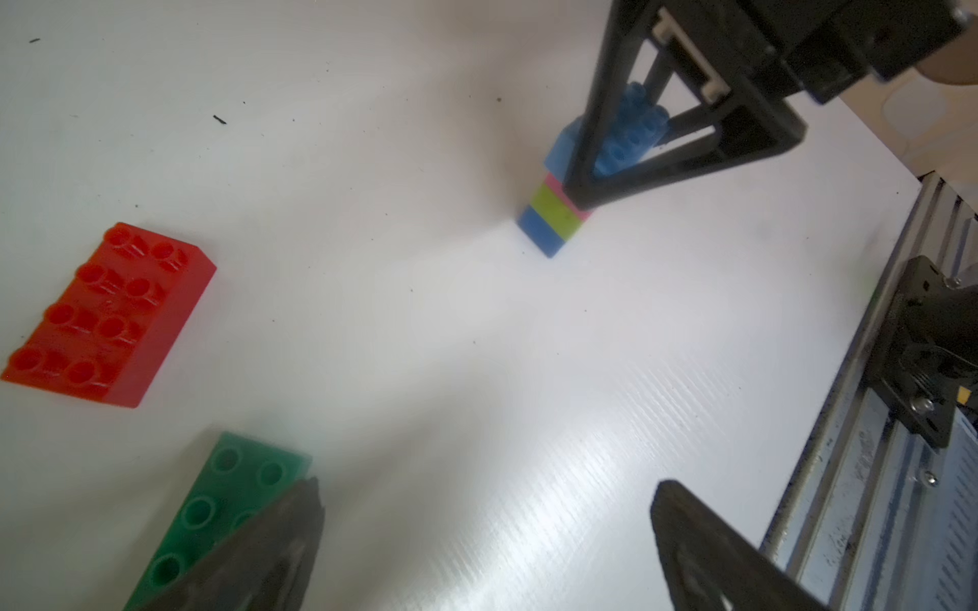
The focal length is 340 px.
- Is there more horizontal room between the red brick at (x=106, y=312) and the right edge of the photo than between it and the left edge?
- Yes.
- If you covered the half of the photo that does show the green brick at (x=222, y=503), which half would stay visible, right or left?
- Right.
